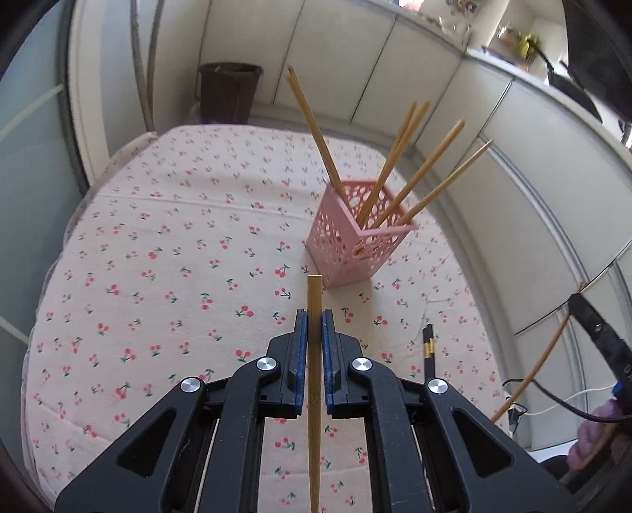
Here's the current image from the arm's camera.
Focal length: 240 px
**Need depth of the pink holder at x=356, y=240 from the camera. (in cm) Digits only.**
20.5

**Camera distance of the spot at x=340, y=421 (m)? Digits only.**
0.189

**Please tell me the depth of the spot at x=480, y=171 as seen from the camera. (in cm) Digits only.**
75.9

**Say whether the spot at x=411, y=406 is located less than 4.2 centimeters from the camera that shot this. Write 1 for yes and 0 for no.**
0

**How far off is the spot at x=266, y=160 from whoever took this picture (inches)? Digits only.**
14.8

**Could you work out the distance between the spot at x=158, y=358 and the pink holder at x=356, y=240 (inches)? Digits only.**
8.2

